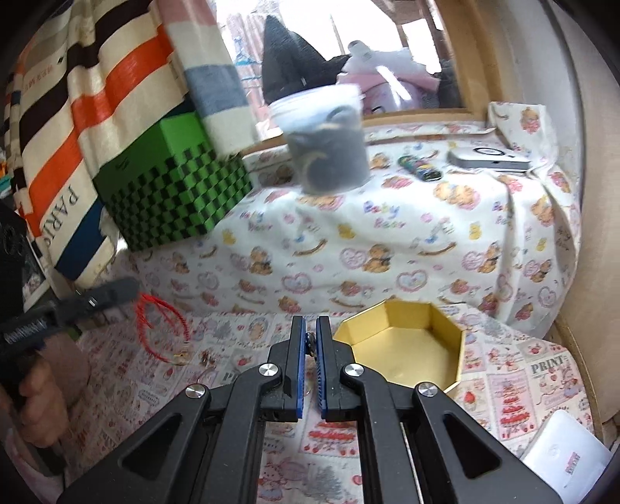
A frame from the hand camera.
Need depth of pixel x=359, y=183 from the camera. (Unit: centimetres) about 22.4 centimetres
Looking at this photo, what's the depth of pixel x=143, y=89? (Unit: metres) about 0.223 metres
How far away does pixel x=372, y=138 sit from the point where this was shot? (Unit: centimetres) about 26.8 centimetres
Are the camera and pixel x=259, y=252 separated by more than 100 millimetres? yes
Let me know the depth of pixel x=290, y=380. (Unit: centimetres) about 7.5 centimetres
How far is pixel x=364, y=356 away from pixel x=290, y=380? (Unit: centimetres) about 16.9 centimetres
